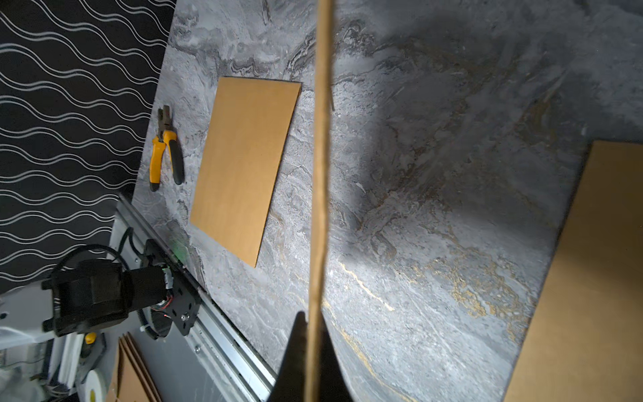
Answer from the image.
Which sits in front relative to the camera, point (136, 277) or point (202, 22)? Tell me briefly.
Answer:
Should be point (136, 277).
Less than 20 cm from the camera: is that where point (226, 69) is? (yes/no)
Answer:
No
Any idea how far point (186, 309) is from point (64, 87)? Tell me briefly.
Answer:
About 47.3 cm, straight-line.
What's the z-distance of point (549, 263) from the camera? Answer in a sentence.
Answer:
Its depth is about 16.0 cm.
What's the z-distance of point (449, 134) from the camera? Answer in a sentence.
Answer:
It's 19.6 cm away.
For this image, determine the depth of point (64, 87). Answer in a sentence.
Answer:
The camera is 44.3 cm from point (64, 87).
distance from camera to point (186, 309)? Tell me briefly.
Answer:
37.4 cm.
